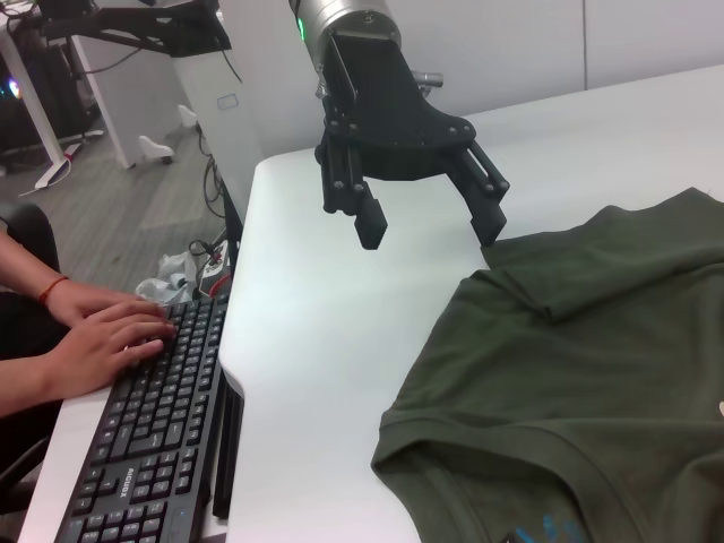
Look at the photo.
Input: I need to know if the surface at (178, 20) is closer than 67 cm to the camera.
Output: No
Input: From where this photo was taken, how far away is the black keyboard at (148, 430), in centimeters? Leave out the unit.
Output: 71.9
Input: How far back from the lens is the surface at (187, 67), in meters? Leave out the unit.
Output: 1.497
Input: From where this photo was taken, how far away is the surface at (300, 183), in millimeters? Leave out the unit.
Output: 710
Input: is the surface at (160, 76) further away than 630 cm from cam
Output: No
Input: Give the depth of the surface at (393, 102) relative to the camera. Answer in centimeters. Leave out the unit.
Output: 41.8
